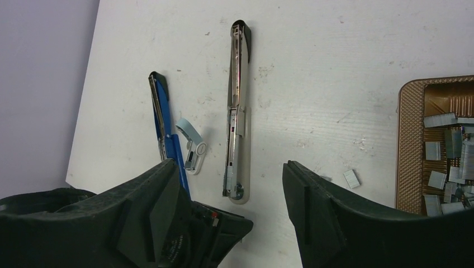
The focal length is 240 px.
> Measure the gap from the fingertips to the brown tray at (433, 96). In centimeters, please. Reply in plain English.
The Euclidean distance from the gripper fingertips to the brown tray at (433, 96) is 23.5 centimeters.
